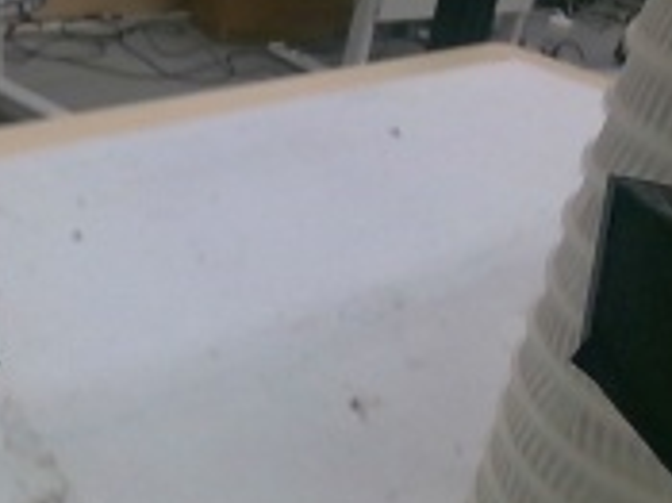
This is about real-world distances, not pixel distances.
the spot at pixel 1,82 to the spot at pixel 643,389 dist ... 212.4 cm
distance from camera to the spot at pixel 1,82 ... 198.5 cm
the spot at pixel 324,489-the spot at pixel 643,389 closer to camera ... the spot at pixel 643,389
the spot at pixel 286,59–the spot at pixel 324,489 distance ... 254.8 cm
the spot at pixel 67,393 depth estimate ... 28.9 cm
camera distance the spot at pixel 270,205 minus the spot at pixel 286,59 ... -227.6 cm
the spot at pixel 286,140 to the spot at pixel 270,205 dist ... 9.2 cm
